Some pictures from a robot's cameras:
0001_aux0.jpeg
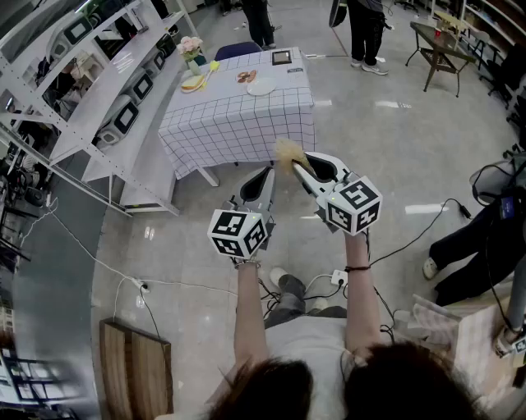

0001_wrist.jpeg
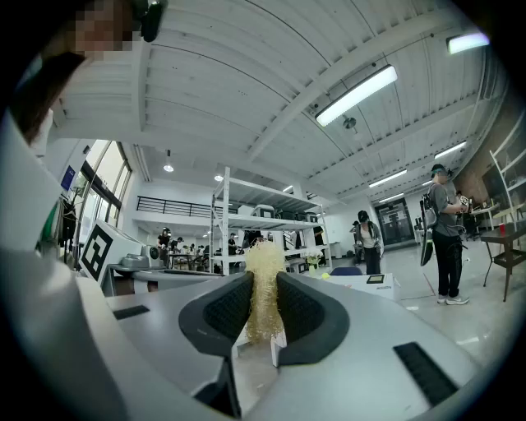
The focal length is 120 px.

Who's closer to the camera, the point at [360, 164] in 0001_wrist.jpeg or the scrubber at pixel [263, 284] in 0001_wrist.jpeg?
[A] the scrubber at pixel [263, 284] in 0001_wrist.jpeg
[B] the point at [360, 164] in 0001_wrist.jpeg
A
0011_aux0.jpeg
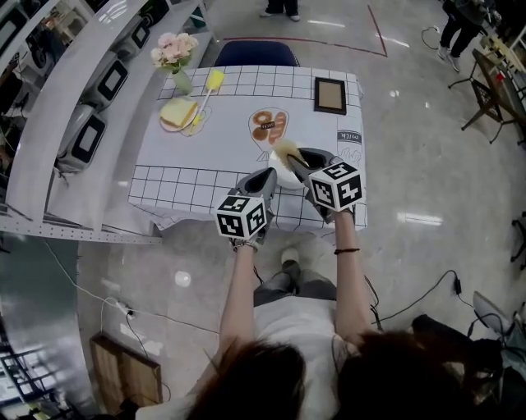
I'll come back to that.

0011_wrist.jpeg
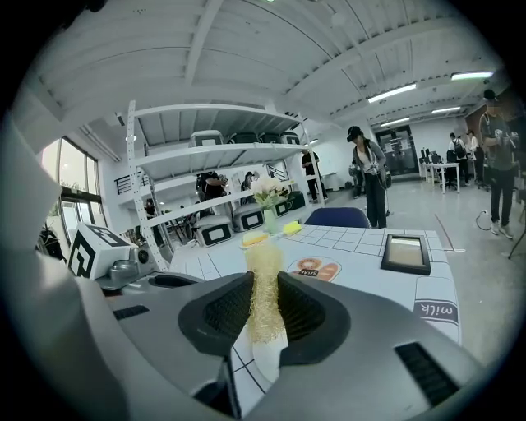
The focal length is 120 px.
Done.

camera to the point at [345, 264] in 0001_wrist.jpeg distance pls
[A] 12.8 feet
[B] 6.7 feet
A
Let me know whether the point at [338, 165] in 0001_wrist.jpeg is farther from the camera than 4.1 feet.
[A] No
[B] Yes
B
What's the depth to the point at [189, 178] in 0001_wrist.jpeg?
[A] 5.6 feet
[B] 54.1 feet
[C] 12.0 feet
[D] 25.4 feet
C
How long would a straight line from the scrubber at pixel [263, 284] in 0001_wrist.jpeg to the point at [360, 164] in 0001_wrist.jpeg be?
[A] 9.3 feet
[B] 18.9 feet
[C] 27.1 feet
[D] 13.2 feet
D
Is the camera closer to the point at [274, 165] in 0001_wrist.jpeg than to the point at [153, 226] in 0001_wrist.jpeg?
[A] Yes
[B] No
A
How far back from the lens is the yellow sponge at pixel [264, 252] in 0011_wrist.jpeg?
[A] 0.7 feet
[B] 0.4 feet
B
